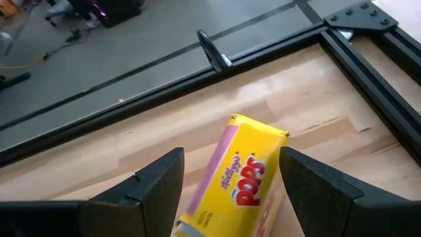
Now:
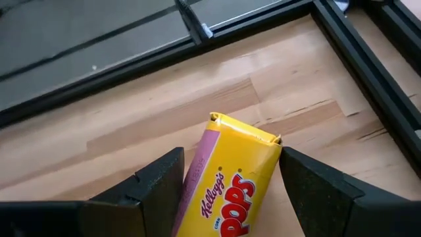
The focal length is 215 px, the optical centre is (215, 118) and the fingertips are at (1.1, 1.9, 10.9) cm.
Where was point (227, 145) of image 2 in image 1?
[244, 136]
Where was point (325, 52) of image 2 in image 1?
[334, 75]
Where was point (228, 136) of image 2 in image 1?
[245, 129]
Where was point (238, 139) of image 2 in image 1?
[253, 131]
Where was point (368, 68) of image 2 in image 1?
[375, 86]
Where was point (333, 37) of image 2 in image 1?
[340, 61]
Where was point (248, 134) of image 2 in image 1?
[262, 129]
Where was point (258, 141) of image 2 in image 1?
[269, 133]
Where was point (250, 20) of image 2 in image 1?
[265, 50]
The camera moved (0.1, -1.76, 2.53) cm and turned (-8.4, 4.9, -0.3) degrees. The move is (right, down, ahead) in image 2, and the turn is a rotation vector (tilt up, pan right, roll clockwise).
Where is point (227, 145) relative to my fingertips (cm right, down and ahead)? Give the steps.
Match in image 1: (244, 136)
Lens distortion: small
Corrected for the turn = (244, 136) rotated by (8.4, -4.9, 0.3) degrees = (225, 104)
Disparity in y = 104 - 145 = -41 px
Pixels from centre = 104 - 118 = -14 px
Depth = (focal length × move down - pixels from centre × move ahead) / disparity = (215 × (-1.76) - (-14) × 2.53) / (-41) = (-378.4 - (-35.42)) / (-41) = -342.98 / (-41) = 8.4 cm
Right of the camera = (x - centre x) × depth / focal length = (227 - 215) × 8.4 / 215 = 0.5 cm
Down from the camera = (y - centre y) × depth / focal length = (145 - 118) × 8.4 / 215 = 1.1 cm
Offset = (right, down, depth) - fingertips = (0.5, 1.1, 8.4) - (1.1, 1.9, 10.9) = (-0.6, -0.8, -2.5) cm
Between the fingers? maybe
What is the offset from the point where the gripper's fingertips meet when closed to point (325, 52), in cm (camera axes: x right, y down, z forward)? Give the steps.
Match in image 1: (334, 75)
Lens distortion: small, but the shift is too small to rely on once the turn is undone
Depth ≈ 25.4 cm
Right of the camera ≈ 13.2 cm
Down from the camera ≈ -7.9 cm
Offset = (right, down, depth) - fingertips = (13.2, -7.9, 25.4) - (1.1, 1.9, 10.9) = (12.1, -9.8, 14.5) cm
Between the fingers? no
